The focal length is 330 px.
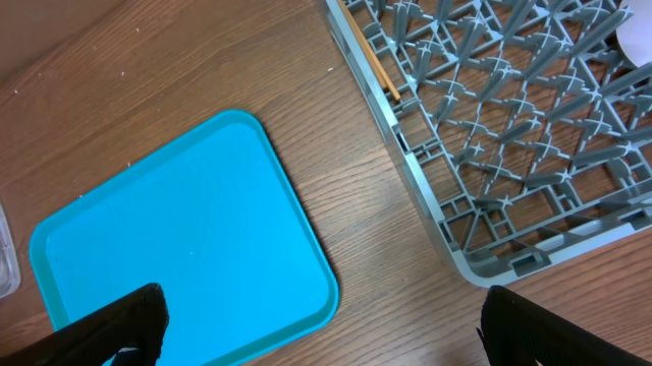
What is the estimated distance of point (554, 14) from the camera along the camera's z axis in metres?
0.36

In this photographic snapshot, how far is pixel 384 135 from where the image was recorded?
391 millimetres

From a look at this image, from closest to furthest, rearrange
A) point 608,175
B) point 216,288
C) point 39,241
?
point 608,175
point 216,288
point 39,241

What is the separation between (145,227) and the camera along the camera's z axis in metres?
0.47

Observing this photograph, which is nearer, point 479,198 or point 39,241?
point 479,198

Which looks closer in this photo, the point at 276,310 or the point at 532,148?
the point at 532,148

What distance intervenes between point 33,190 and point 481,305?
67.0 cm

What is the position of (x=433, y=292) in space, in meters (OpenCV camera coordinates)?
(0.130, 0.130, 0.387)

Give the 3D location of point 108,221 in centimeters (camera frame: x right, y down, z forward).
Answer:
(-31.6, 5.8, 48.3)

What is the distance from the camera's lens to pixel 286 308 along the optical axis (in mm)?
421

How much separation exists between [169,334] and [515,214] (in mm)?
470

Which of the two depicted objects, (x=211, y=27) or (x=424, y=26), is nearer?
(x=424, y=26)

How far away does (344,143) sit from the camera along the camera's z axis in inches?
16.44

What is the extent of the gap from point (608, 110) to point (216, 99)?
1.521ft

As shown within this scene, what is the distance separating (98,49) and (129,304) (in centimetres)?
57.4

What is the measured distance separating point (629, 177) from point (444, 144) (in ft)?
0.59

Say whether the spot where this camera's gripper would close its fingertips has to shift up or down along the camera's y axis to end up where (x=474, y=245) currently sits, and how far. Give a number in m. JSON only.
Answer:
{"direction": "down", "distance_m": 0.038}

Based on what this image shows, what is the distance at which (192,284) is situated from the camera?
1.474 ft

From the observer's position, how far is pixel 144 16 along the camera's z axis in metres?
0.49

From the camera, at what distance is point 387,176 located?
405 millimetres

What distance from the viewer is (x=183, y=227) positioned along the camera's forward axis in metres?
0.46

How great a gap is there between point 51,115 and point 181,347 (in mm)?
415

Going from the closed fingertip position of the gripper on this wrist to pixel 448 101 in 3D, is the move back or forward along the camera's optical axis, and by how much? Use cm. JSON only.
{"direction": "forward", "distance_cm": 25.1}

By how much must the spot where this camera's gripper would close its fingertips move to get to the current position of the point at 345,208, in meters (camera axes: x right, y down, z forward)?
(0.029, -0.001, 0.319)

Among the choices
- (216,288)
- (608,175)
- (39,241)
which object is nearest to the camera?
(608,175)

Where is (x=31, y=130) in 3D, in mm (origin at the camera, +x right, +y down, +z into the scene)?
(-470, -82, 528)

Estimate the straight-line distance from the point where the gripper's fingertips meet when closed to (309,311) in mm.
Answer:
345
